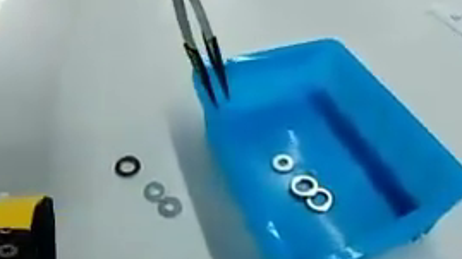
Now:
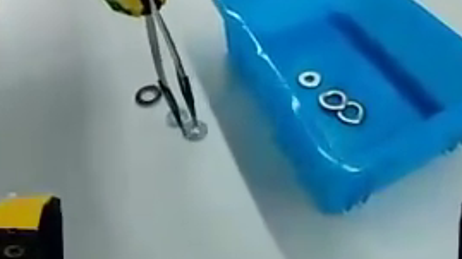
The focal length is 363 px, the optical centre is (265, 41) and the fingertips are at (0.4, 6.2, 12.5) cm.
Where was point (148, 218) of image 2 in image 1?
out of view
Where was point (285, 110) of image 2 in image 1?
[253, 207]
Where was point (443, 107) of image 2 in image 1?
[410, 202]
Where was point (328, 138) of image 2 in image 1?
[296, 224]
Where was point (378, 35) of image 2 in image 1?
[354, 117]
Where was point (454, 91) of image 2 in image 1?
[421, 188]
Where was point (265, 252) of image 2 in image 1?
out of view
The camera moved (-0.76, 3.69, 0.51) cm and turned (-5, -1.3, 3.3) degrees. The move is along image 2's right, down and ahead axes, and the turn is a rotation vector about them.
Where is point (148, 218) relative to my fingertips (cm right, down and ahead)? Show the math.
In image 1: out of view, so can't triangulate
Depth ≈ 16.8 cm
Right of the camera ≈ -6.2 cm
Down from the camera ≈ 9.3 cm
From the fingertips = (right, down, depth) - fingertips = (-6.2, 9.3, 16.8) - (0.4, 6.2, 12.5) = (-6.6, 3.1, 4.3) cm
Is that point where the fingertips would close? no
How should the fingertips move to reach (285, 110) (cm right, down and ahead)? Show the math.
In image 1: (253, 207)
Lens distortion: too large to triangulate
Depth ≈ 17.9 cm
Right of the camera = (x - centre x) × depth / focal length = (285 - 265) × 17.9 / 363 = 1.0 cm
Down from the camera = (y - centre y) × depth / focal length = (110 - 41) × 17.9 / 363 = 3.4 cm
From the fingertips = (right, down, depth) - fingertips = (1.0, 3.4, 17.9) - (0.4, 6.2, 12.5) = (0.6, -2.8, 5.4) cm
Is that point where the fingertips would close? no
